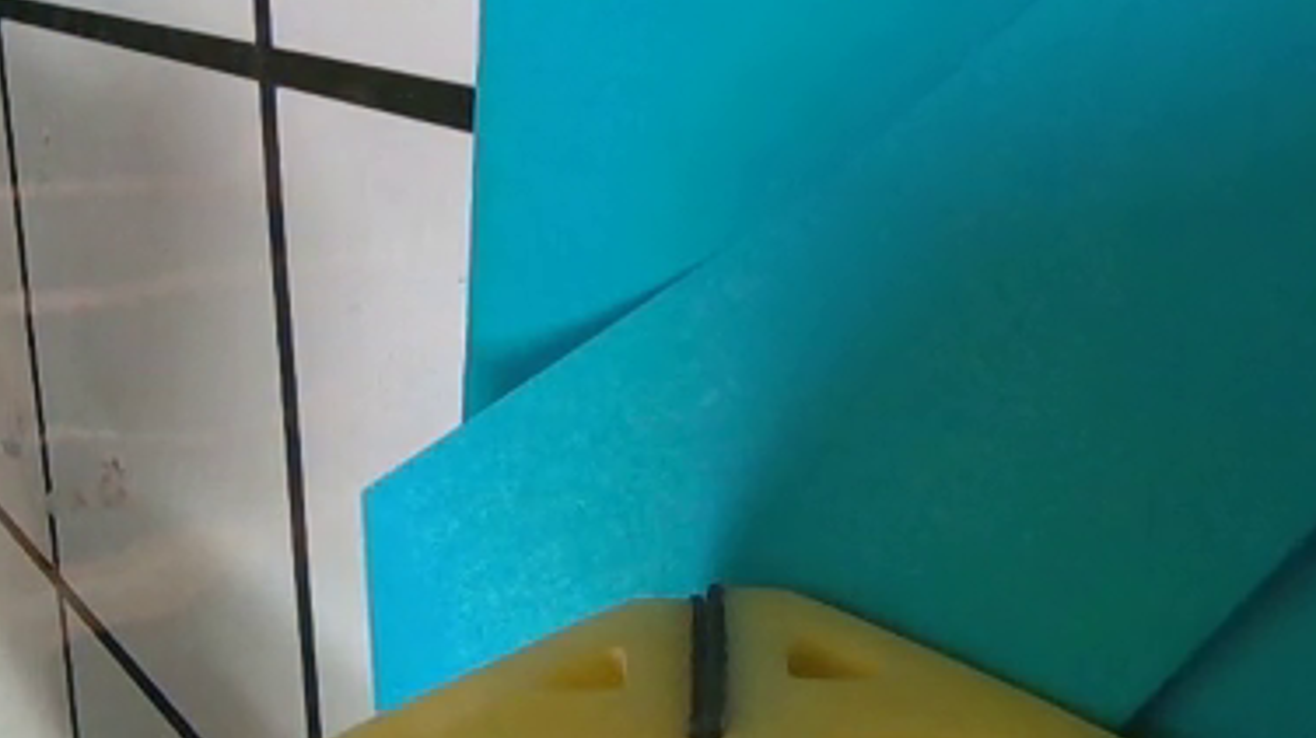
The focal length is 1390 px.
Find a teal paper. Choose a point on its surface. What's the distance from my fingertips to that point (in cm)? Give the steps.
Where the fingertips would meet: at (712, 675), depth ≈ 9.3 cm
Teal paper: at (1090, 334), depth ≈ 6.8 cm
Ahead = object depth - fingertip depth = 6.8 - 9.3 = -2.5 cm
Right of the fingertips ≈ 1.8 cm
Down from the fingertips ≈ -2.6 cm
Straight-line distance = sqrt(ahead^2 + right^2 + down^2) = sqrt((-2.5)^2 + 1.8^2 + (-2.6)^2) = 4.0 cm
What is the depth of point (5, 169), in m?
0.229
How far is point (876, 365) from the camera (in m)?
0.077
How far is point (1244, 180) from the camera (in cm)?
6.1
